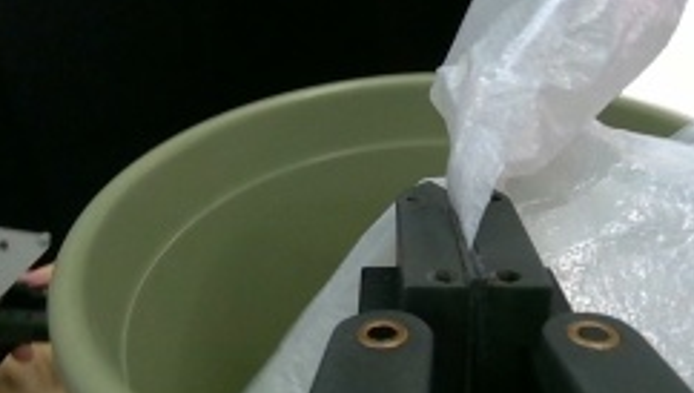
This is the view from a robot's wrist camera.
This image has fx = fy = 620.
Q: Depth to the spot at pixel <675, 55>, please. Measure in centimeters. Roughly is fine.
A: Looks like 169 cm.
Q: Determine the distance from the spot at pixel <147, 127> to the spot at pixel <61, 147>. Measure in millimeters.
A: They're about 163 mm apart.
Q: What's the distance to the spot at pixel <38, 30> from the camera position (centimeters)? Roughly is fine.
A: Somewhere near 112 cm.
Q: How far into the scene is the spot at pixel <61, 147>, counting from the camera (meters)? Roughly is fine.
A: Somewhere near 1.21 m.
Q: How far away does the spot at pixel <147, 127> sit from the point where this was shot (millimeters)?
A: Looks like 1288 mm.
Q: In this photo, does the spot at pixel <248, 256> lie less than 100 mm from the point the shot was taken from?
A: nope
